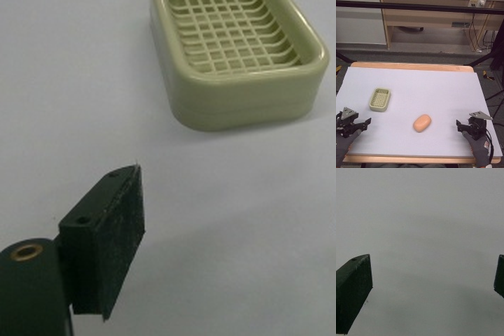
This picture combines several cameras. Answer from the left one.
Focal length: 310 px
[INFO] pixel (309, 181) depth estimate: 149 mm
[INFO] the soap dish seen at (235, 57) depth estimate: 179 mm
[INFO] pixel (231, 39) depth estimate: 189 mm
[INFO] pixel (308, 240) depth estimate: 133 mm
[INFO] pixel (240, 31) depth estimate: 193 mm
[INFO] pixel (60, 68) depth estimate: 205 mm
